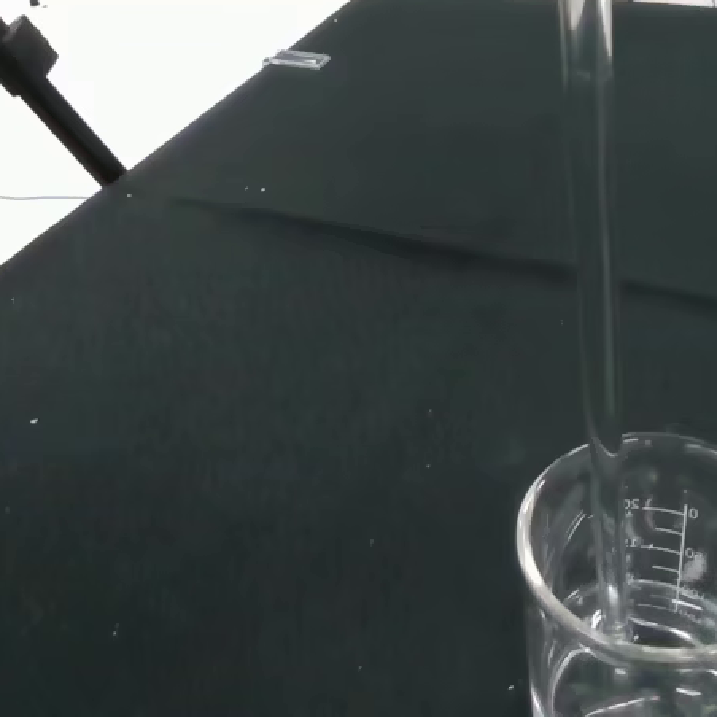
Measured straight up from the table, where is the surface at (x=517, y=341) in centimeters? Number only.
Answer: 0.0
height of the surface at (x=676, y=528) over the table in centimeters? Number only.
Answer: 6.5
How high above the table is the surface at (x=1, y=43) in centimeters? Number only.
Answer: 7.6
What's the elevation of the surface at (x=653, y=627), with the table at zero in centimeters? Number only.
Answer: 2.6
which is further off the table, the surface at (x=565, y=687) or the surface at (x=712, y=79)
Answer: surface at (x=565, y=687)
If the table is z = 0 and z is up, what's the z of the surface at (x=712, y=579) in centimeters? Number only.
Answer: 5.4
